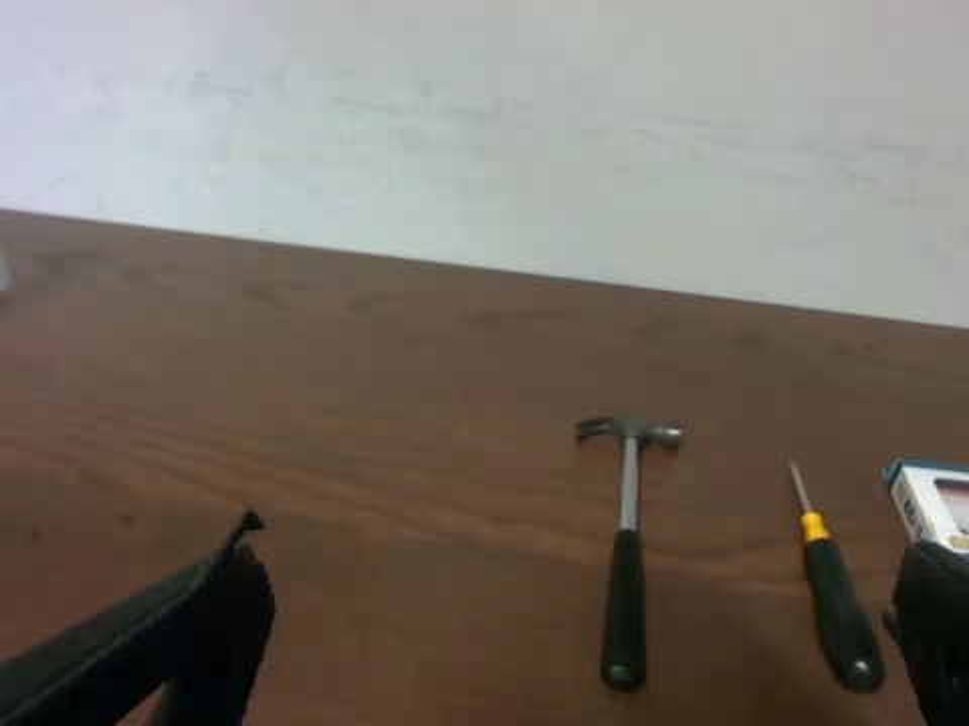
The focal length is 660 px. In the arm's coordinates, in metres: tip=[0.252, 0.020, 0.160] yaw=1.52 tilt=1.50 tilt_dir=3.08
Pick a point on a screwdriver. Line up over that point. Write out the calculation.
Screwdriver: pixel (848, 638)
Spot straight below the gripper: below the picture
Error right in the picture ≈ 0.127 m
Error up in the picture ≈ 0.125 m
Picture right, in the arm's axes = (cos(yaw), sin(yaw)) = (cos(1.52), sin(1.52)) = (0.051, 0.999)
Picture up, in the arm's axes = (-sin(yaw), cos(yaw)) = (-0.999, 0.051)
Move = error right * picture right + error up * picture up = 0.127 * (0.051, 0.999) + 0.125 * (-0.999, 0.051) = (-0.118, 0.133) m
Target = tip + move = (0.252, 0.020) + (-0.118, 0.133) = (0.134, 0.153) m
Distance to move = sqrt((-0.118)^2 + 0.133^2) = 0.178 m
Lined up already (within 0.02 m)? 0.178 >= 0.02, so no
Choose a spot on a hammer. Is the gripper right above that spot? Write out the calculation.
Hammer: pixel (636, 432)
Spot straight below the gripper: below the picture
Error right in the picture ≈ 0.046 m
Error up in the picture ≈ 0.273 m
Picture right, in the arm's axes = (cos(yaw), sin(yaw)) = (cos(1.52), sin(1.52)) = (0.051, 0.999)
Picture up, in the arm's axes = (-sin(yaw), cos(yaw)) = (-0.999, 0.051)
Move = error right * picture right + error up * picture up = 0.046 * (0.051, 0.999) + 0.273 * (-0.999, 0.051) = (-0.270, 0.060) m
Target = tip + move = (0.252, 0.020) + (-0.270, 0.060) = (-0.018, 0.080) m
Distance to move = sqrt((-0.270)^2 + 0.060^2) = 0.277 m
Lined up (within 0.02 m)? 0.277 >= 0.02, so no
